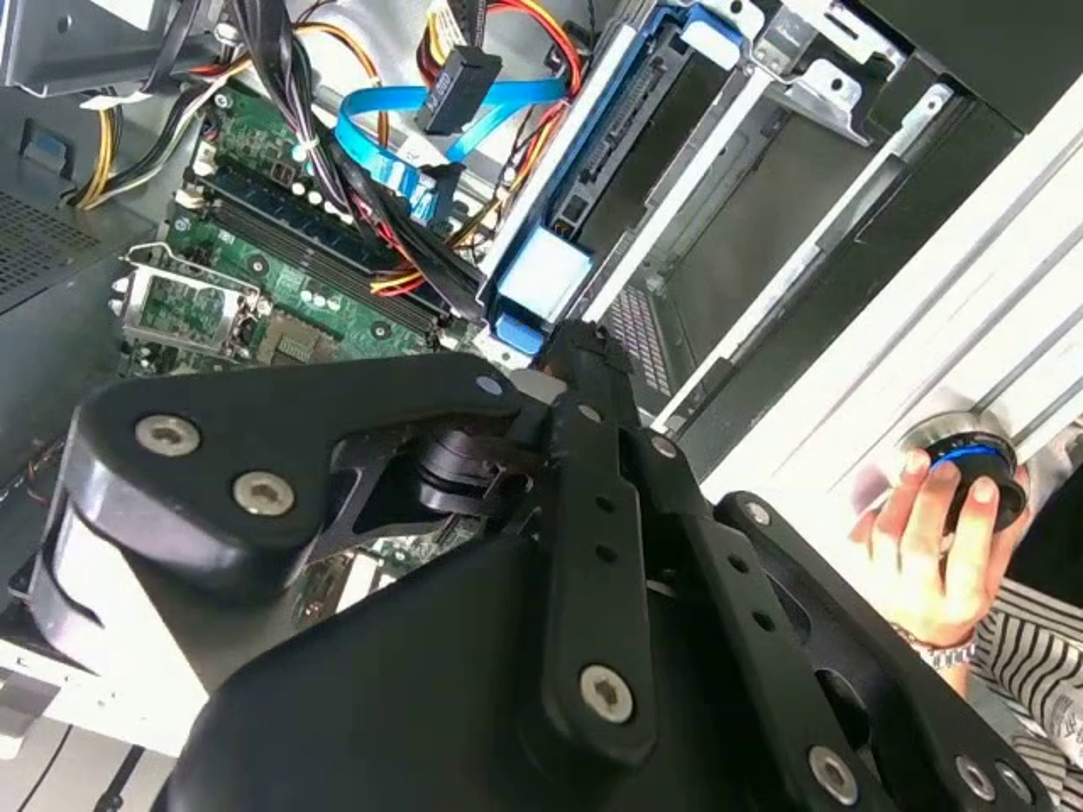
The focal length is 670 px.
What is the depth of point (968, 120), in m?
0.176
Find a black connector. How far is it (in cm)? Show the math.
Location: (467, 75)
Endpoints: (436, 134), (481, 51)
Span in the image = √((481 - 436)² + (134 - 51)²) = 94 px
Physical span ≈ 2.4 cm
Distance from the camera = focal length · physical span / span in the image = 670 · 2.4 / 94 = 17.1 cm
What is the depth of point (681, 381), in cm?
28.6
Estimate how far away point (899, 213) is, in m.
0.188
